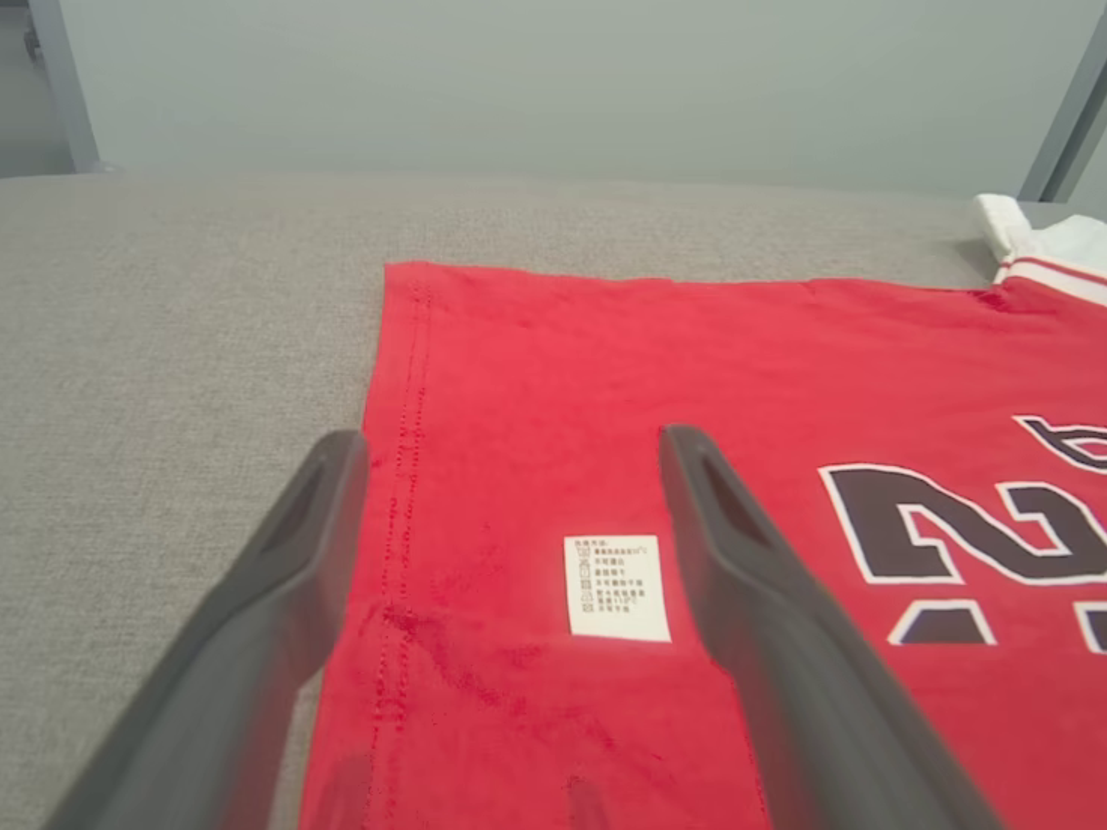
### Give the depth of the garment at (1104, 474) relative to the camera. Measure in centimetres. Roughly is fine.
24 centimetres

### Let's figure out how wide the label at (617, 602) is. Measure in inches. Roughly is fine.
1 inch

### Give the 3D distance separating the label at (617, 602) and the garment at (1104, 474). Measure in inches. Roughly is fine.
7 inches

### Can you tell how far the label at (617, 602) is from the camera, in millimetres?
194 millimetres

